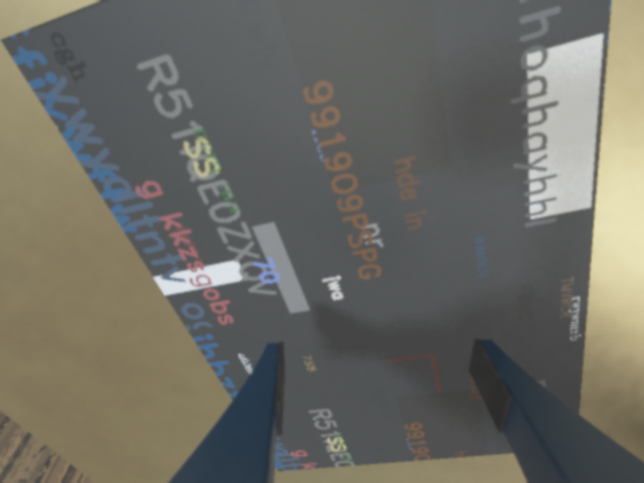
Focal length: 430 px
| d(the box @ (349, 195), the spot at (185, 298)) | 8.1 centimetres |
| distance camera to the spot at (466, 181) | 13.8 centimetres |
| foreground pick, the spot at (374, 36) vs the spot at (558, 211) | the spot at (374, 36) |
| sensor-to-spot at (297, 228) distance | 15.1 centimetres |
